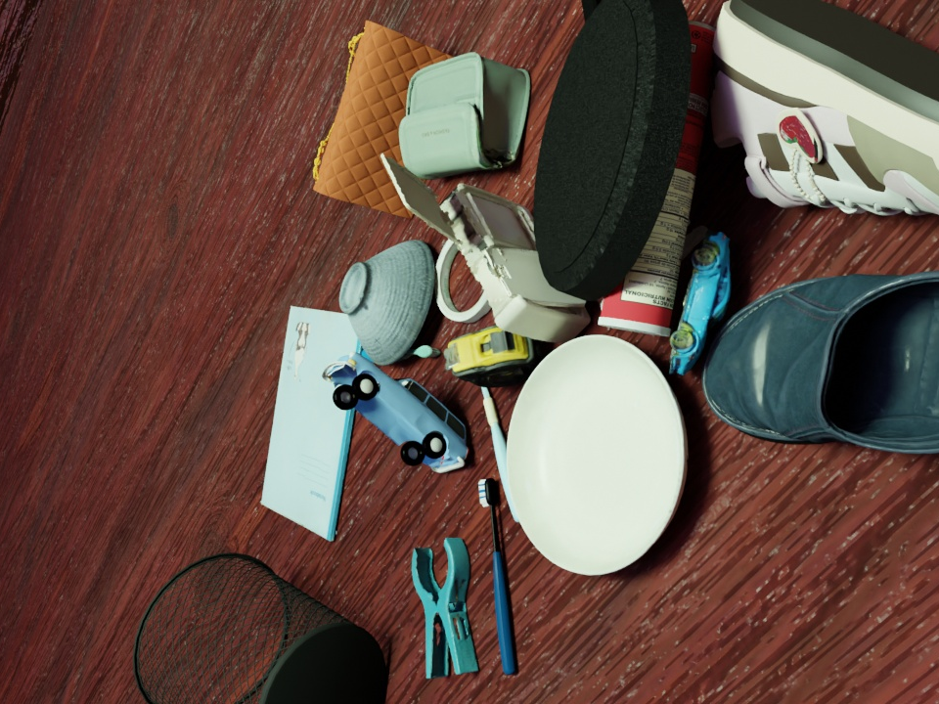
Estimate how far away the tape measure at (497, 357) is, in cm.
77.0
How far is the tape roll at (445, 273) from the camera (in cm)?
86.3
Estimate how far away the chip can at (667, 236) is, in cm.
63.8
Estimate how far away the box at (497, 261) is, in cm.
71.5
